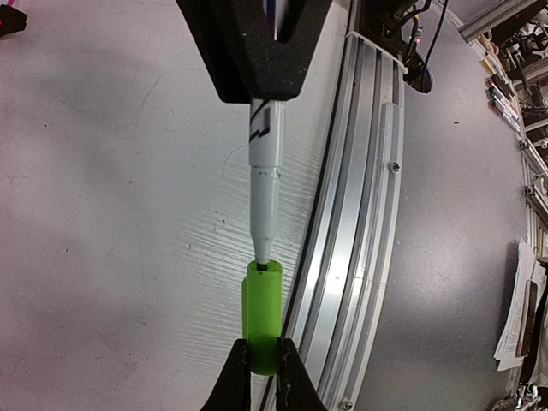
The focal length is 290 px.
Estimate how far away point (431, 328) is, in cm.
27.7
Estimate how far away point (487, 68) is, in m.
0.505
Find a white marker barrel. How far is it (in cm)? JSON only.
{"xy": [265, 184], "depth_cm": 8.1}
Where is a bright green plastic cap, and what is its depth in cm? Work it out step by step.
Position in the image: (262, 316)
Edges: (242, 318), (280, 318)
Size in pixels = 280 - 242 = 38 px
Actual size: about 1.2 cm
Distance = focal length * actual size / size in pixels = 290 * 1.2 / 38 = 9.2 cm
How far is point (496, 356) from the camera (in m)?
0.325
